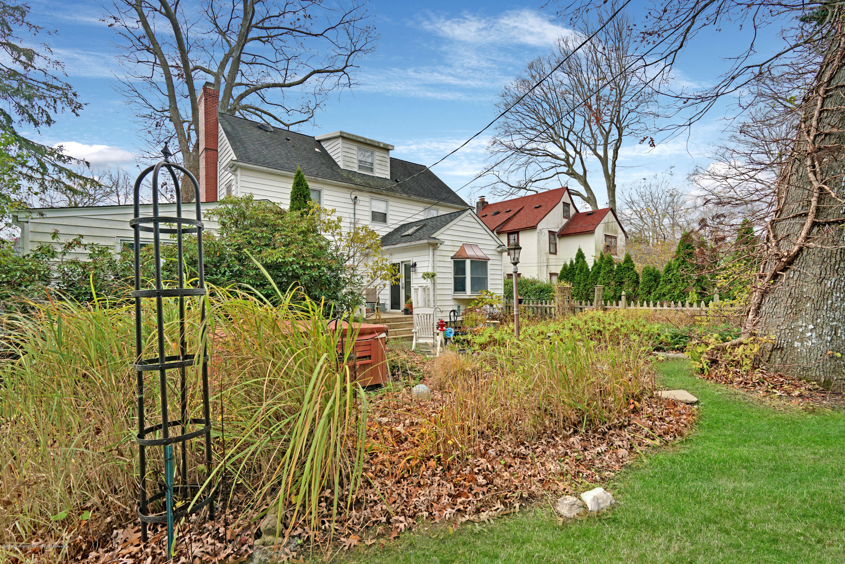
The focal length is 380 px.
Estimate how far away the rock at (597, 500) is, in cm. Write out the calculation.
Edges: (585, 504), (611, 494)
True size ≈ 18.2 cm
Size in the image = sqrt((611 - 585)^2 + (504 - 494)^2) = 28 px
Depth = focal length * true size / size in the image = 380 * 18.2 / 28 = 247.0 cm
